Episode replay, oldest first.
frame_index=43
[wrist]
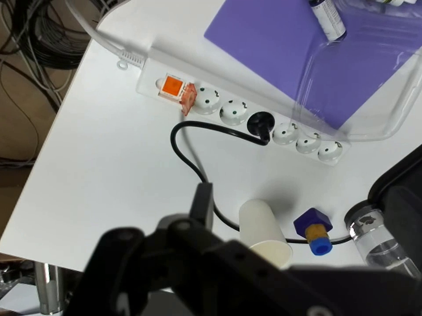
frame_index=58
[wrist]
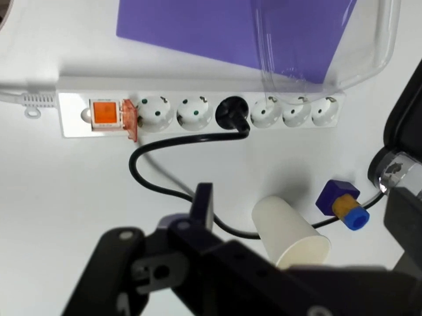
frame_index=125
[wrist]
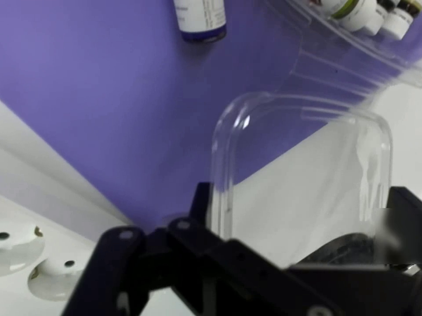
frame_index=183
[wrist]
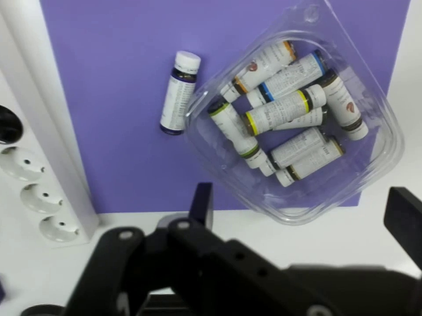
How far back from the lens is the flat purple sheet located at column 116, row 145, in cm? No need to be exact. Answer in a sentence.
That's 36 cm.

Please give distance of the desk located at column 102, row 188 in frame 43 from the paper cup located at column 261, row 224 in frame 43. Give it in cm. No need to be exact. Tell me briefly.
roughly 27 cm

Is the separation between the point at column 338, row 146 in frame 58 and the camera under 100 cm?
yep

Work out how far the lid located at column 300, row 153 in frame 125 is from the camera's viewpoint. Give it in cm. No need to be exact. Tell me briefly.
About 26 cm.

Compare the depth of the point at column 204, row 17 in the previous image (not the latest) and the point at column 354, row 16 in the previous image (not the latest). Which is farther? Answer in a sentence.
My answer is the point at column 354, row 16 in the previous image (not the latest).

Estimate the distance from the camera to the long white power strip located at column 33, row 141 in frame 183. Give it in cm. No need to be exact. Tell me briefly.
Somewhere near 31 cm.

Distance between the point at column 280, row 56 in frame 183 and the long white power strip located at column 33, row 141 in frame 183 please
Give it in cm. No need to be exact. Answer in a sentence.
The distance is about 24 cm.

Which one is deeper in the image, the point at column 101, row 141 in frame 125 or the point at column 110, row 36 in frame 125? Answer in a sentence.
The point at column 101, row 141 in frame 125 is the farther one.

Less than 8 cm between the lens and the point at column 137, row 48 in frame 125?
nope

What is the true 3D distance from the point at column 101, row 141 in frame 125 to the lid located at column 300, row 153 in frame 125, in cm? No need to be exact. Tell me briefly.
Just about 16 cm.

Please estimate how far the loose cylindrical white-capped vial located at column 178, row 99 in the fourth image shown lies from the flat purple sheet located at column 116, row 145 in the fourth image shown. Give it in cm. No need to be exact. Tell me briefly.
Straight line: 10 cm.

